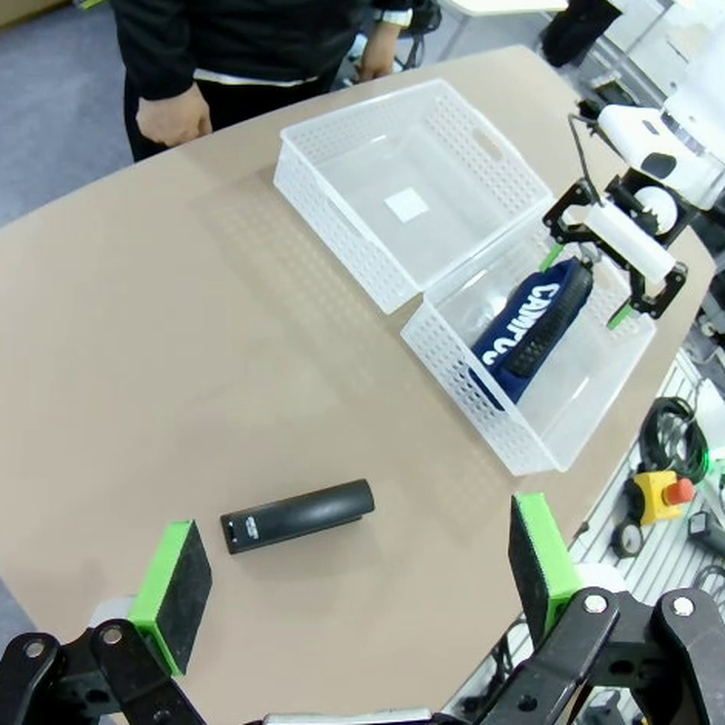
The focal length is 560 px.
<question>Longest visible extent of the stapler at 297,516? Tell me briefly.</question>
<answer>4.7 inches end to end.</answer>
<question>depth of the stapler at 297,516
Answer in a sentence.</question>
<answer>It's roughly 16.4 inches from the lens.</answer>
